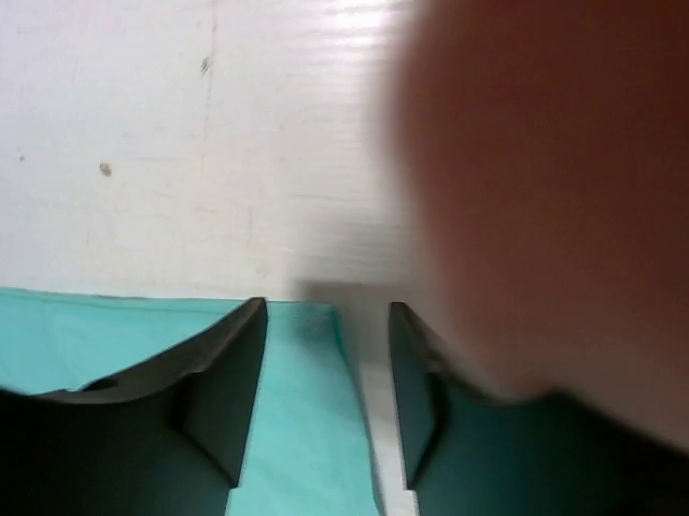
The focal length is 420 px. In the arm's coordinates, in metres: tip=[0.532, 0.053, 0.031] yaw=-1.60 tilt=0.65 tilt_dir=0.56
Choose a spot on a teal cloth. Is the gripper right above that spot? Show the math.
Teal cloth: at (307, 464)
Spot straight below the gripper: (341, 296)
Error right in the picture ≈ -0.020 m
Error up in the picture ≈ -0.098 m
Picture right, in the arm's axes = (cos(yaw), sin(yaw)) = (cos(-1.60), sin(-1.60)) = (-0.029, -1.000)
Picture up, in the arm's axes = (-sin(yaw), cos(yaw)) = (1.000, -0.029)
Move = error right × picture right + error up × picture up = -0.020 × (-0.029, -1.000) + (-0.098) × (1.000, -0.029) = (-0.097, 0.023) m
Target = tip + move = (0.532, 0.053) + (-0.097, 0.023) = (0.435, 0.076) m
Length of the move = √((-0.097)² + 0.023²) = 0.100 m
Lined up (within 0.02 m)? 0.100 ≥ 0.02, so no
